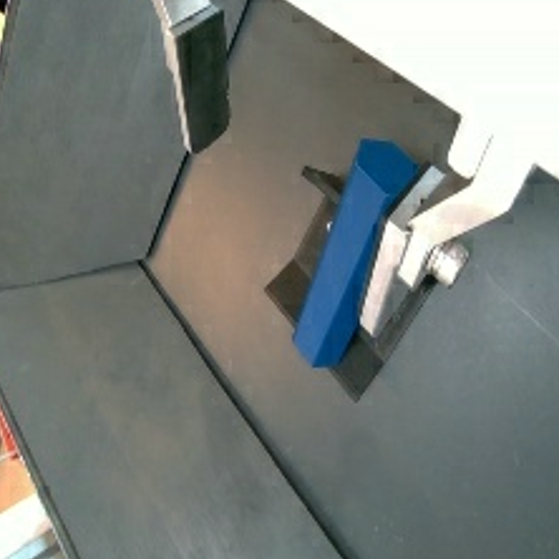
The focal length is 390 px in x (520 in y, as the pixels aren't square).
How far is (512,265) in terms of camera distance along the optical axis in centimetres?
32.2

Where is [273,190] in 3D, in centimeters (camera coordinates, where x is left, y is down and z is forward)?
(0.7, -7.2, 42.4)

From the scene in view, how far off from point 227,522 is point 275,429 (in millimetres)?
89

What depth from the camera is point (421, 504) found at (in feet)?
1.21

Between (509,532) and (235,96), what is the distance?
410mm

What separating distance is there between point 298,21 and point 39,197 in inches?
13.50

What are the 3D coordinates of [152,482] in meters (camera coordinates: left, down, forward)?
(0.139, 0.166, 0.421)

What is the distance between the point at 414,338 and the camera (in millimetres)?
363

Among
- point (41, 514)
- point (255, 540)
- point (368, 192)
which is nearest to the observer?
point (368, 192)

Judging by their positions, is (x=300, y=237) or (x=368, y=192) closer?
(x=368, y=192)

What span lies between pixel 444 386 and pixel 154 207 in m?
0.36

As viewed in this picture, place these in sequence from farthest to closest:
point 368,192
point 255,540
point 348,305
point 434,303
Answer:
point 255,540 → point 434,303 → point 348,305 → point 368,192

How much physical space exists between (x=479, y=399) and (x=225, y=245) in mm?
284

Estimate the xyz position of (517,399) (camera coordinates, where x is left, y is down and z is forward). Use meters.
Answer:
(-0.195, 0.074, 0.326)

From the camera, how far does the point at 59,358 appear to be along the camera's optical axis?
18.60 inches

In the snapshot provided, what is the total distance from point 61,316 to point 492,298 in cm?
48.7

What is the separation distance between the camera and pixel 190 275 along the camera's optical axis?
1.602 ft

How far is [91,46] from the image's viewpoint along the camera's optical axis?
0.41 m

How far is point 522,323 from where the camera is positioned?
0.32m

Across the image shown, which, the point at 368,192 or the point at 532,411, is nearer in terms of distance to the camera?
the point at 368,192

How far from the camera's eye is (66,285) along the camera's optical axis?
0.51 meters

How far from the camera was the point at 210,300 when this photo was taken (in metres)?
0.47

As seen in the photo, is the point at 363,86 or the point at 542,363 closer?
the point at 542,363
